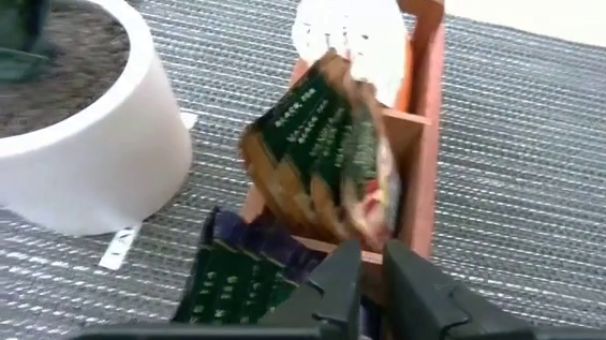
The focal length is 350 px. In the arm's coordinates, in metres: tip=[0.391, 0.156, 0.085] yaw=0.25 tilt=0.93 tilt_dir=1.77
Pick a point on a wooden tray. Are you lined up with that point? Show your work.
Wooden tray: pixel (413, 128)
Going straight down, the gripper lands at: (356, 316)
Offset right in the picture ≈ 0.025 m
Offset up in the picture ≈ 0.079 m
Picture right, in the arm's axes = (cos(yaw), sin(yaw)) = (cos(0.25), sin(0.25)) = (0.969, 0.247)
Picture up, in the arm's axes = (-sin(yaw), cos(yaw)) = (-0.247, 0.969)
Move = offset right × picture right + offset up × picture up = 0.025 × (0.969, 0.247) + 0.079 × (-0.247, 0.969) = (0.005, 0.083) m
Target = tip + move = (0.391, 0.156) + (0.005, 0.083) = (0.396, 0.239) m
Length of the move = √(0.005² + 0.083²) = 0.083 m
Lined up (within 0.02 m)? 0.083 ≥ 0.02, so no
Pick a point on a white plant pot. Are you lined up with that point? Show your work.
White plant pot: pixel (93, 171)
Going straight down, the gripper lands at: (356, 316)
Offset right in the picture ≈ -0.111 m
Offset up in the picture ≈ 0.041 m
Picture right, in the arm's axes = (cos(yaw), sin(yaw)) = (cos(0.25), sin(0.25)) = (0.969, 0.247)
Picture up, in the arm's axes = (-sin(yaw), cos(yaw)) = (-0.247, 0.969)
Move = offset right × picture right + offset up × picture up = -0.111 × (0.969, 0.247) + 0.041 × (-0.247, 0.969) = (-0.118, 0.012) m
Target = tip + move = (0.391, 0.156) + (-0.118, 0.012) = (0.273, 0.168) m
Length of the move = √((-0.118)² + 0.012²) = 0.119 m
Lined up (within 0.02 m)? 0.119 ≥ 0.02, so no
